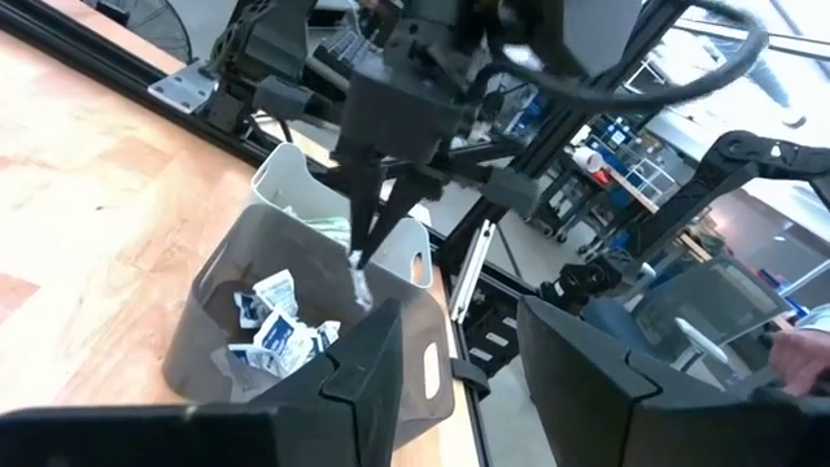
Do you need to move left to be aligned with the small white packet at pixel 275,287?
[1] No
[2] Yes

2

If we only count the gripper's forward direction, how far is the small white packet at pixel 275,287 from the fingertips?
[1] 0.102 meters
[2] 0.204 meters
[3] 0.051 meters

2

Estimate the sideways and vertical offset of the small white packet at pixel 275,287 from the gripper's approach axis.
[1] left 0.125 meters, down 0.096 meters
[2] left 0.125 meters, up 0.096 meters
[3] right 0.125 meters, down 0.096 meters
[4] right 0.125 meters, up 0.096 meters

1

